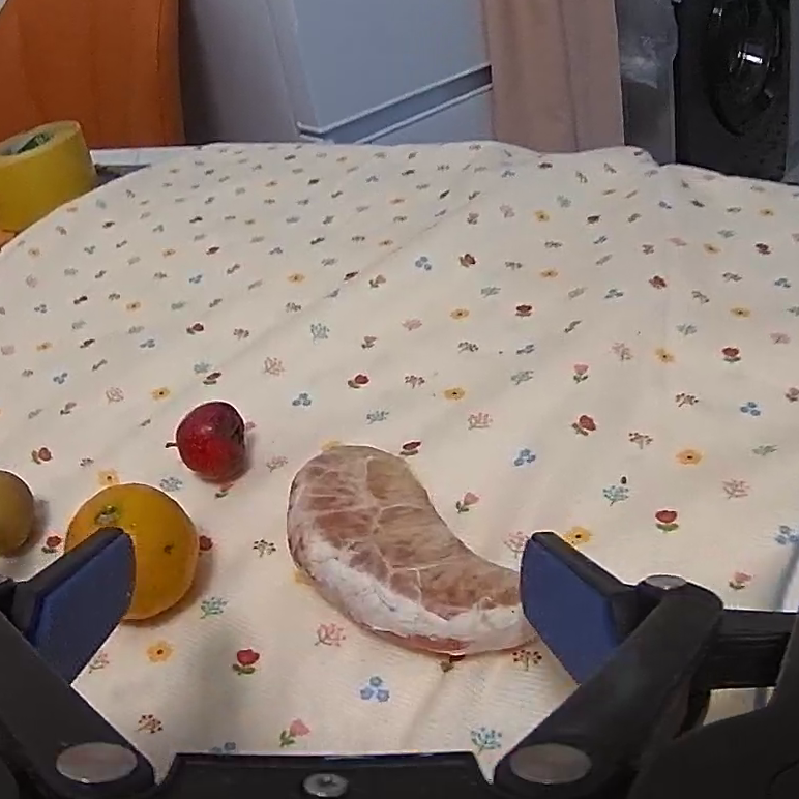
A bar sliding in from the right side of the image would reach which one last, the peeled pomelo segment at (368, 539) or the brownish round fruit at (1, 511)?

the brownish round fruit

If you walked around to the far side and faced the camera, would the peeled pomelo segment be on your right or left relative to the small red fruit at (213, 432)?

left

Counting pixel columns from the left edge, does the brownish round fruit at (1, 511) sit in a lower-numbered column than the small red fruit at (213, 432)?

yes

